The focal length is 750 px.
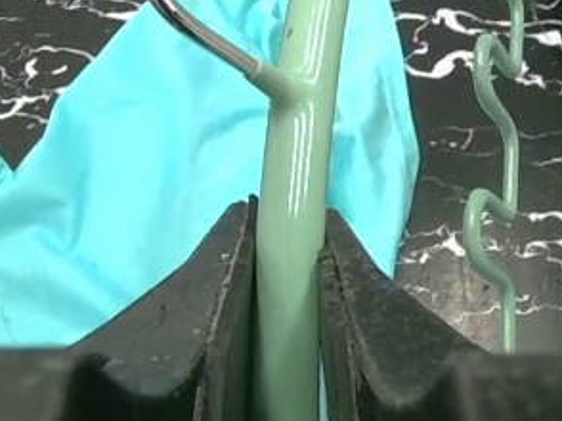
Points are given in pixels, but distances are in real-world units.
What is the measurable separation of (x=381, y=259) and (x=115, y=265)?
6.15 inches

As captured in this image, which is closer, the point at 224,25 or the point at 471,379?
the point at 471,379

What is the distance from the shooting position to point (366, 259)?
0.115m

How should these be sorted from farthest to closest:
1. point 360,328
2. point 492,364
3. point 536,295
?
point 536,295
point 360,328
point 492,364

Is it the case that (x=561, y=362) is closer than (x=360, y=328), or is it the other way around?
(x=561, y=362)

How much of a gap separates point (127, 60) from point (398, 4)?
205 mm

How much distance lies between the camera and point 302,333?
11.9cm

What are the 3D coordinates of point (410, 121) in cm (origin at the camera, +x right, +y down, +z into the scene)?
(8.6, -5.9, 49.3)

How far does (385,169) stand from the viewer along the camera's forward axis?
17.96 inches

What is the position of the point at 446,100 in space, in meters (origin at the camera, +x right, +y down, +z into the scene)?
(0.114, -0.076, 0.512)

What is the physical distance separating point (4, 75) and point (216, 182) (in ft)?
0.601

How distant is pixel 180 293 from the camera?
10.0cm

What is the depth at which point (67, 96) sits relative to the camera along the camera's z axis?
0.487 meters

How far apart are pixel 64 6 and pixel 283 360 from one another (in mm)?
491

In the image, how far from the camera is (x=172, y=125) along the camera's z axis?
1.594 feet

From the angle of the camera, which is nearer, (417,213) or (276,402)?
(276,402)

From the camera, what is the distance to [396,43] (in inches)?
20.78

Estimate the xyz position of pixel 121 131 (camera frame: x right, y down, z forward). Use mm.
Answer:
(-103, -52, 487)

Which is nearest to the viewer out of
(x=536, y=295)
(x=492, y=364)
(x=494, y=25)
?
(x=492, y=364)

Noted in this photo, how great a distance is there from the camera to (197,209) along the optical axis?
0.457 meters

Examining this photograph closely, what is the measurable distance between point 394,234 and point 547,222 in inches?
4.31

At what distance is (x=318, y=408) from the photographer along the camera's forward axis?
120 millimetres

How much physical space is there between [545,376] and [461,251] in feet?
1.446
